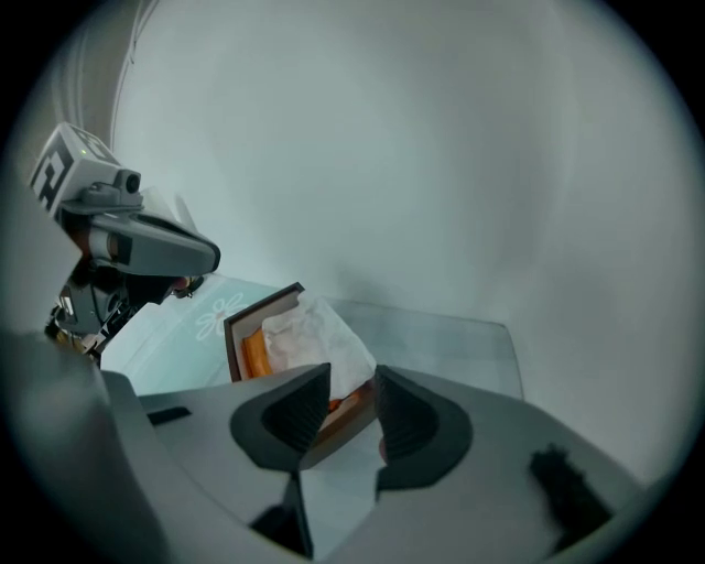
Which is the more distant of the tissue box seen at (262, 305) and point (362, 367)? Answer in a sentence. Of the tissue box seen at (262, 305) and point (362, 367), the one with the larger depth is the tissue box seen at (262, 305).
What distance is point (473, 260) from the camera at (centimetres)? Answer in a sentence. The z-distance from the camera to point (473, 260) is 21 cm.
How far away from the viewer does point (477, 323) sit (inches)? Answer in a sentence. In this image, the depth of point (477, 323) is roughly 10 in.
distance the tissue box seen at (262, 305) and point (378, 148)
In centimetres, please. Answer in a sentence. The tissue box seen at (262, 305) and point (378, 148) are 27 cm apart.
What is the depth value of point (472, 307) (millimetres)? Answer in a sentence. Point (472, 307) appears at a camera distance of 255 mm.
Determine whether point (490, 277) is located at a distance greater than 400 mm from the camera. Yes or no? no
